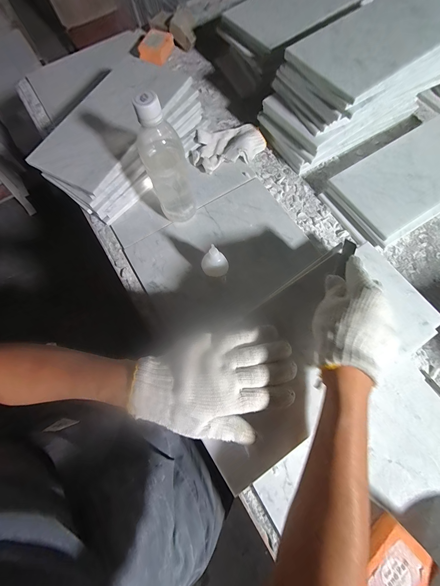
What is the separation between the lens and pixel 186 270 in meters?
0.433

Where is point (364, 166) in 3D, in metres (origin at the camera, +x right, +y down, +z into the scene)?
(0.275, -0.240, 0.456)

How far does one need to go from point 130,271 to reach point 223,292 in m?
0.182

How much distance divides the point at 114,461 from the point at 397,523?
14.50 inches

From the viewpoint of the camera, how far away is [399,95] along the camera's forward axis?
448 millimetres

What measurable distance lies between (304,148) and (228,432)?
49.3 centimetres

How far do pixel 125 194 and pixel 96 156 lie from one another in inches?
2.90

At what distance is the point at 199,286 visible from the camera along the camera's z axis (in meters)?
0.424

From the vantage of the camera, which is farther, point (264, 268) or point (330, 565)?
point (264, 268)

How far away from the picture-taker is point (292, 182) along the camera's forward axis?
49.7cm

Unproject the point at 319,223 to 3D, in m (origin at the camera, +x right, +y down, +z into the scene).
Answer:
(0.194, -0.135, 0.465)

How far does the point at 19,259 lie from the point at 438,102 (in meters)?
1.915

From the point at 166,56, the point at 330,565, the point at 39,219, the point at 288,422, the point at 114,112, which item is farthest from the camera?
the point at 39,219

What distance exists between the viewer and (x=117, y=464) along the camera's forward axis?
0.323m

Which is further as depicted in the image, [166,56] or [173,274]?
[166,56]

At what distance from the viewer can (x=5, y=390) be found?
266 mm

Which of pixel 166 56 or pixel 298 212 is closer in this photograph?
pixel 298 212

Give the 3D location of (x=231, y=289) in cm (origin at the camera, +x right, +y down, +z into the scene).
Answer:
(1.9, -0.6, 42.3)

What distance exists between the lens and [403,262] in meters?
0.438

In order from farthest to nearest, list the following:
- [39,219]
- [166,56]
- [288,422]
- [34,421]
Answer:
[39,219] > [166,56] > [34,421] > [288,422]

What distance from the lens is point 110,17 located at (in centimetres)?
170.0

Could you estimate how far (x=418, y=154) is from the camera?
0.463m

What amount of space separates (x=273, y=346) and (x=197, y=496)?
0.338m
